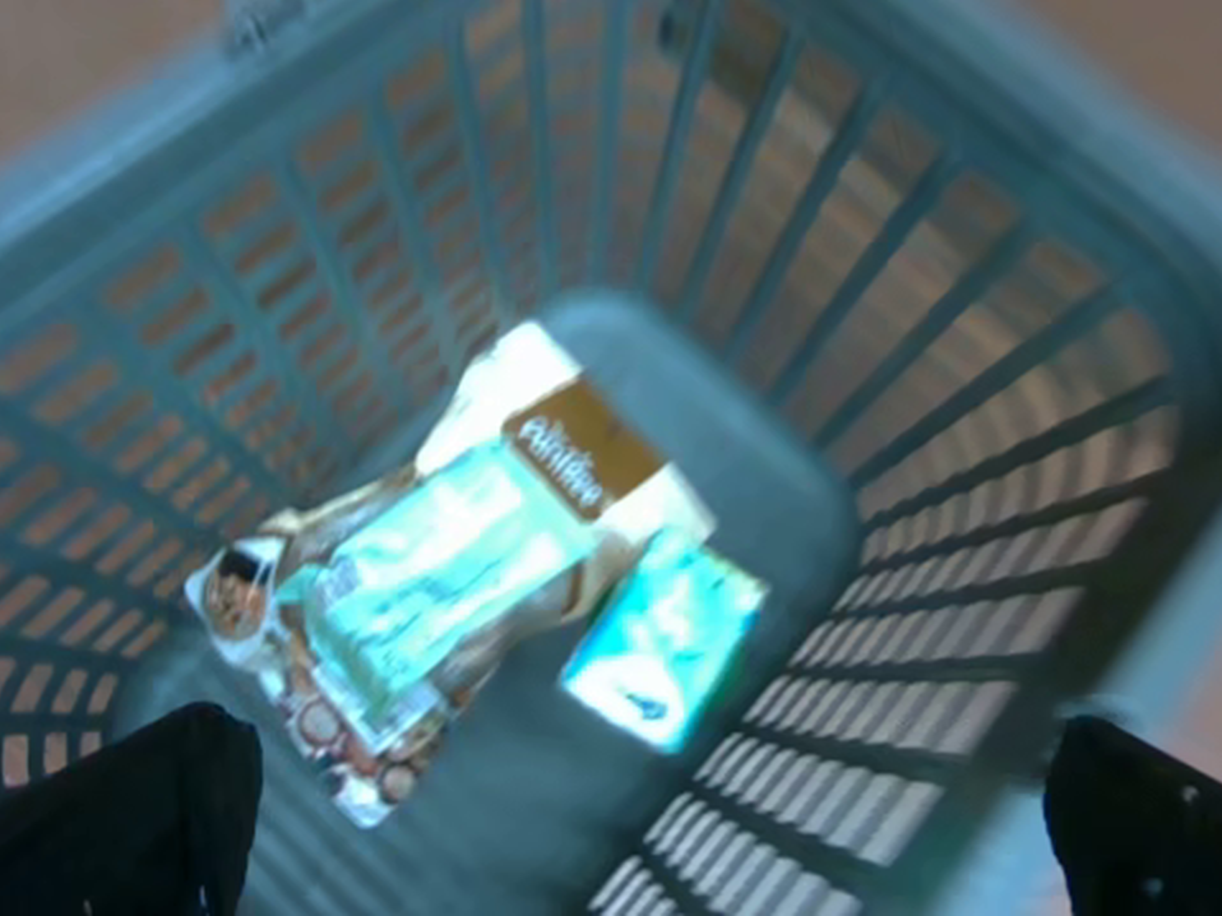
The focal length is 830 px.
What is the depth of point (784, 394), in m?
0.446
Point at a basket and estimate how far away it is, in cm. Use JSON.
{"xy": [934, 307], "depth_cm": 32.8}
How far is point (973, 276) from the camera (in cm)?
30.5
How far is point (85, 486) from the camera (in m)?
0.283
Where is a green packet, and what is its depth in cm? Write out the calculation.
Pixel: (656, 649)
Opposite edges: (613, 724), (717, 557)
Size in the image = √((717 − 613)² + (724 − 557)²) = 197 px
True size ≈ 7.6 cm
Distance from the camera = focal length × true size / size in the image = 830 × 7.6 / 197 = 32.0 cm
